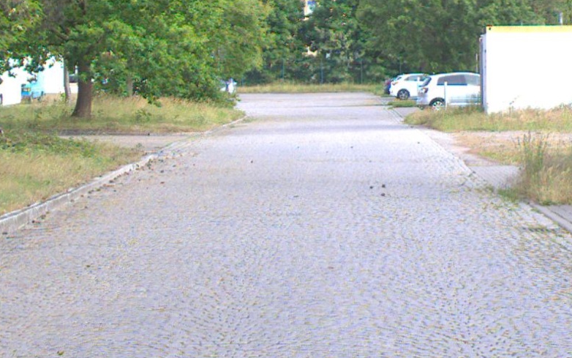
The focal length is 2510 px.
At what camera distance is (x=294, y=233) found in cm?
2507

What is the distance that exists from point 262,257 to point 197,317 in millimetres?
5326

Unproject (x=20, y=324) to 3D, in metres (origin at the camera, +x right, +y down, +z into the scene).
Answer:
(-1.69, 0.92, 16.07)

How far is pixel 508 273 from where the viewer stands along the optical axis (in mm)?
20208

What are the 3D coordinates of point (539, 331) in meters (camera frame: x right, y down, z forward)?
(1.57, 0.94, 15.56)

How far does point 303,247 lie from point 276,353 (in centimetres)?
879

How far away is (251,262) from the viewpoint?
68.8 ft

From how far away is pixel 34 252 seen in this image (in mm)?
23069

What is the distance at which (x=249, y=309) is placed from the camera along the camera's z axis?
54.6 feet

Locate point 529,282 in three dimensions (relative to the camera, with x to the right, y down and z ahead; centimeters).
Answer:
(186, 79, 1921)

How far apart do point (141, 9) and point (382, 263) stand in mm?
48129

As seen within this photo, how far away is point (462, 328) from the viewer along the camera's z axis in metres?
15.6

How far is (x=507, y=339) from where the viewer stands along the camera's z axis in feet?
49.1

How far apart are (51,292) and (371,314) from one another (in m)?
3.13

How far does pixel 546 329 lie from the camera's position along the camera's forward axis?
15661mm

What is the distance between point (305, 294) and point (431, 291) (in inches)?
41.8

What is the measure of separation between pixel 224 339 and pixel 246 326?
758mm

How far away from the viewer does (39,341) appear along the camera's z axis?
15.1m
